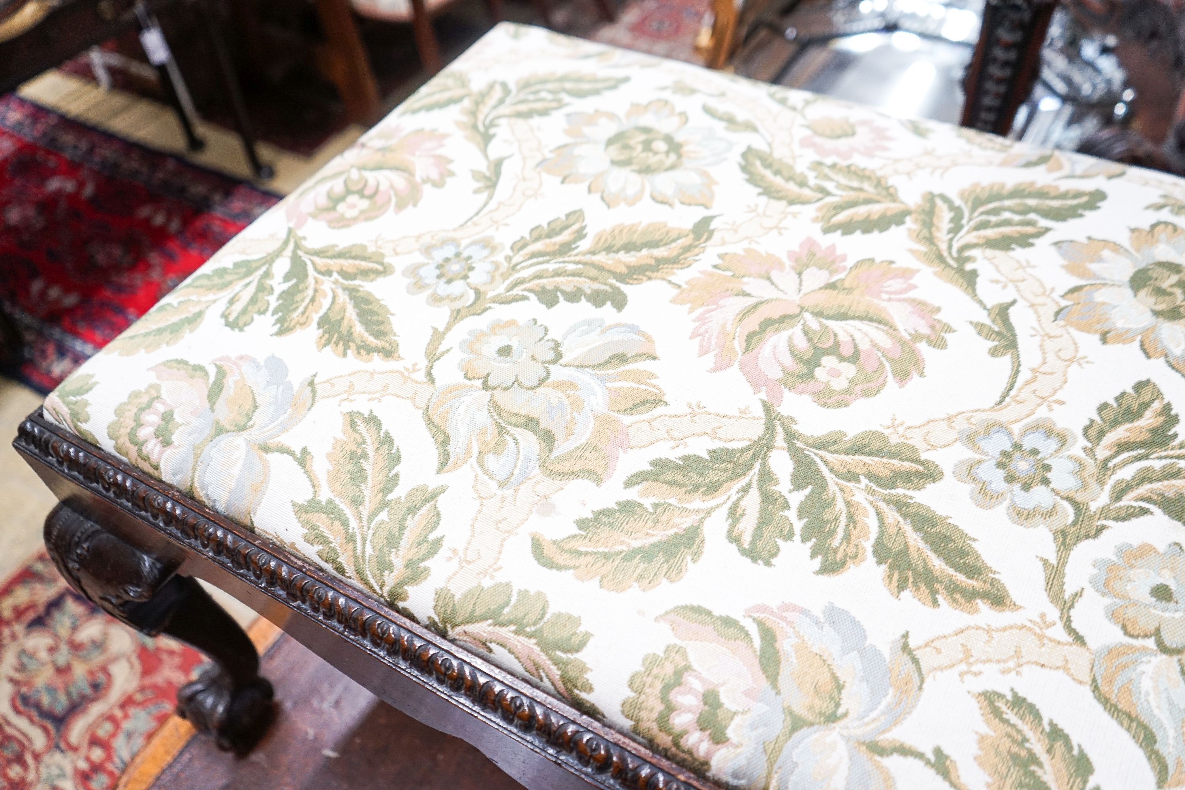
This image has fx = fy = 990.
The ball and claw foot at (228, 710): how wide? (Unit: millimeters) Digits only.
79
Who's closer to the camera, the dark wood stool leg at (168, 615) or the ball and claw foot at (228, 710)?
dark wood stool leg
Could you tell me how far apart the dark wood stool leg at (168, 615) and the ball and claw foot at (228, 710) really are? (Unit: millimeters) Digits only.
163
